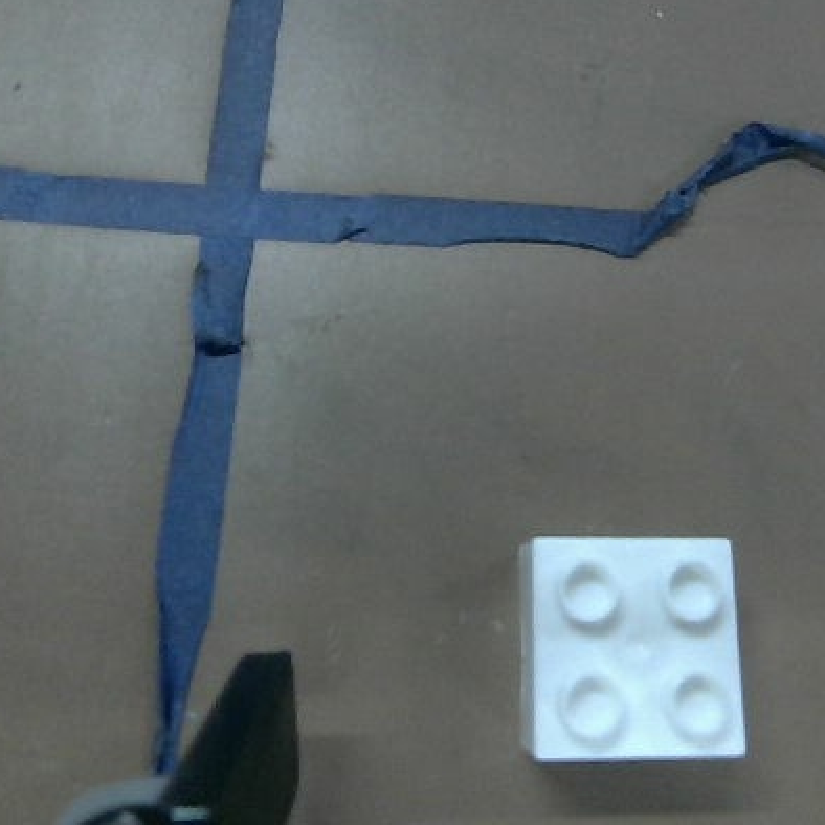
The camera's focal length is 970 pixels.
- In gripper coordinates, how is the white block offset from the fingertips? Roughly is fine. Use a full sentence.
- For the tool tip to get to the white block, move it 1 cm to the right, 1 cm up and 1 cm back.
